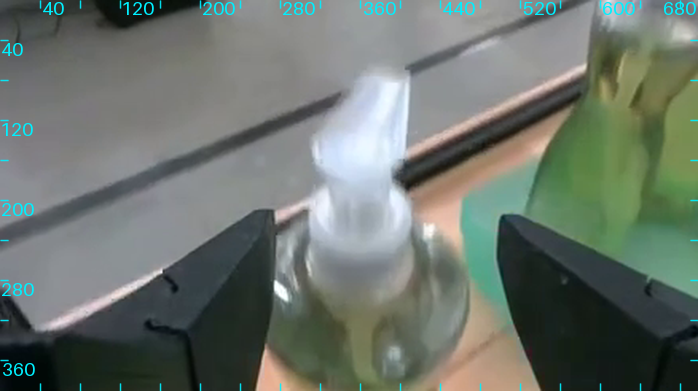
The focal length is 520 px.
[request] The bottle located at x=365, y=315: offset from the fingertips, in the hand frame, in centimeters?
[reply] left: 0.5; down: 2.8; forward: 0.9
